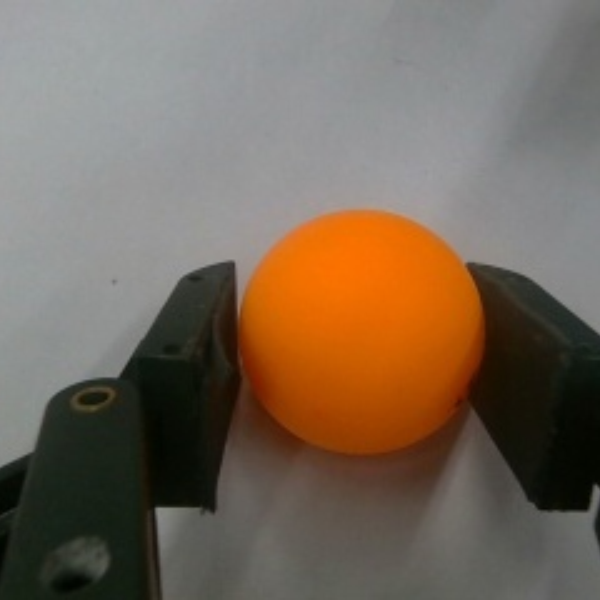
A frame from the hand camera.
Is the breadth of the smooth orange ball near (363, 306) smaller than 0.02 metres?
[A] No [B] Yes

A

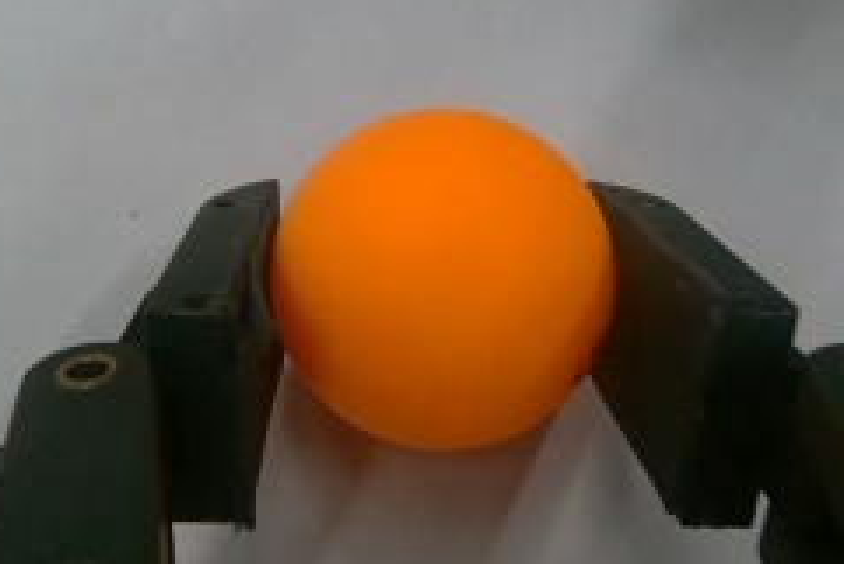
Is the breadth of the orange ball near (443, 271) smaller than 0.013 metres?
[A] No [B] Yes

A

